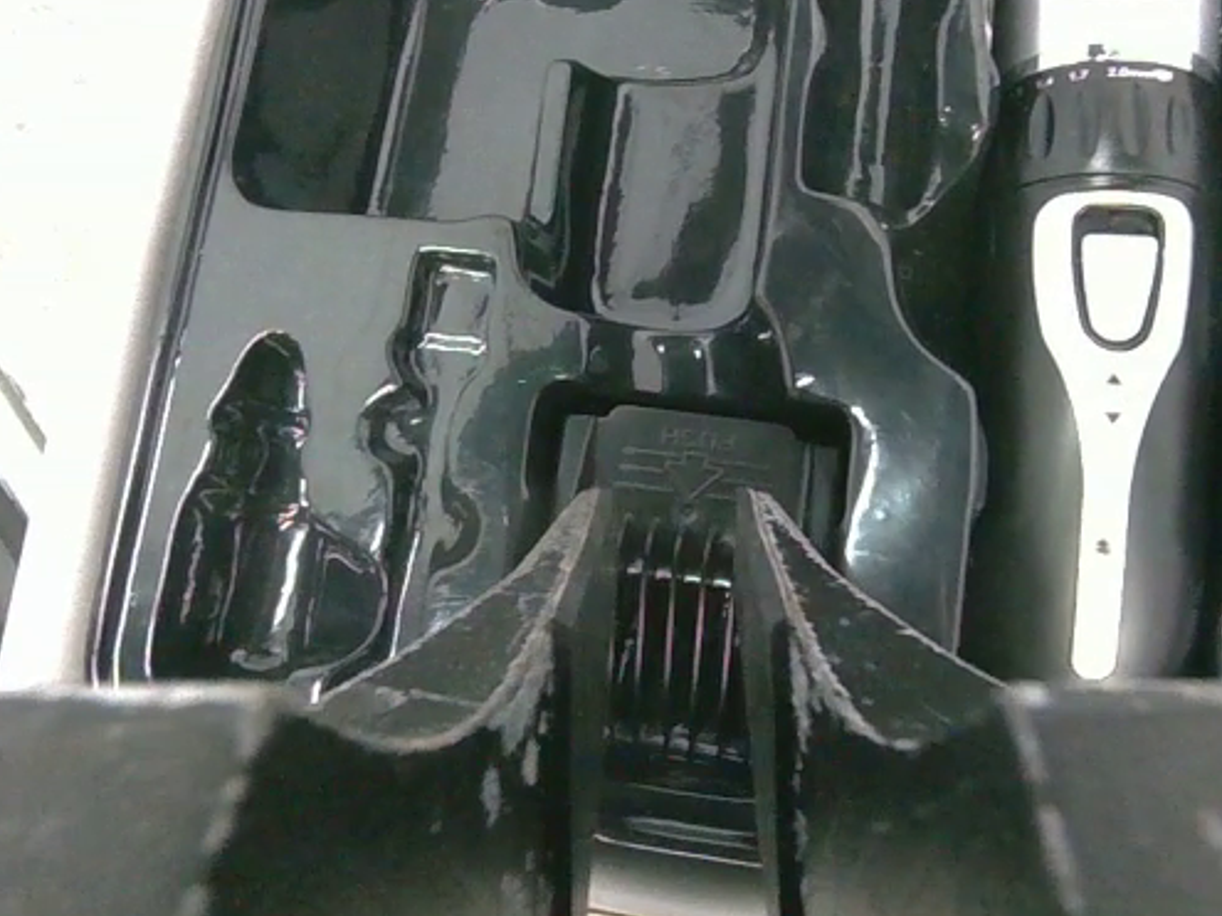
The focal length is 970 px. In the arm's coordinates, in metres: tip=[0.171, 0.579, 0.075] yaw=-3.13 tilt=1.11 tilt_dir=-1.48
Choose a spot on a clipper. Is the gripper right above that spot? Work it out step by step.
Clipper: at (1114, 282)
Going straight down, the gripper lands at: (686, 523)
Gap right in the image ~ 0.068 m
Gap up in the image ~ 0.035 m
Image right, in the arm's axes = (cos(yaw), sin(yaw)) = (cos(-3.13), sin(-3.13)) = (-1.000, -0.012)
Image up, in the arm's axes = (-sin(yaw), cos(yaw)) = (0.012, -1.000)
Move = gap right * image right + gap up * image up = 0.068 * (-1.000, -0.012) + 0.035 * (0.012, -1.000) = (-0.068, -0.036) m
Target = tip + move = (0.171, 0.579) + (-0.068, -0.036) = (0.103, 0.543) m
Distance to move = sqrt((-0.068)**2 + (-0.036)**2) = 0.077 m
Lined up (within 0.02 m)? 0.077 >= 0.02, so no
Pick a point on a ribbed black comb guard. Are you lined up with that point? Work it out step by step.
Ribbed black comb guard: at (675, 628)
Going straight down, the gripper lands at: (686, 523)
Gap right in the image ~ -0.002 m
Gap up in the image ~ -0.016 m
Image right, in the arm's axes = (cos(yaw), sin(yaw)) = (cos(-3.13), sin(-3.13)) = (-1.000, -0.012)
Image up, in the arm's axes = (-sin(yaw), cos(yaw)) = (0.012, -1.000)
Move = gap right * image right + gap up * image up = -0.002 * (-1.000, -0.012) + (-0.016) * (0.012, -1.000) = (0.002, 0.016) m
Target = tip + move = (0.171, 0.579) + (0.002, 0.016) = (0.173, 0.595) m
Distance to move = sqrt(0.002**2 + 0.016**2) = 0.016 m
Lined up (within 0.02 m)? 0.016 < 0.02, so yes
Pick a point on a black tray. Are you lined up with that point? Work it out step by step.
Black tray: at (648, 33)
Going straight down, the gripper lands at: (686, 523)
Gap right in the image ~ -0.015 m
Gap up in the image ~ 0.117 m
Image right, in the arm's axes = (cos(yaw), sin(yaw)) = (cos(-3.13), sin(-3.13)) = (-1.000, -0.012)
Image up, in the arm's axes = (-sin(yaw), cos(yaw)) = (0.012, -1.000)
Move = gap right * image right + gap up * image up = -0.015 * (-1.000, -0.012) + 0.117 * (0.012, -1.000) = (0.016, -0.117) m
Target = tip + move = (0.171, 0.579) + (0.016, -0.117) = (0.187, 0.462) m
Distance to move = sqrt(0.016**2 + (-0.117)**2) = 0.118 m
Lined up (within 0.02 m)? 0.118 >= 0.02, so no
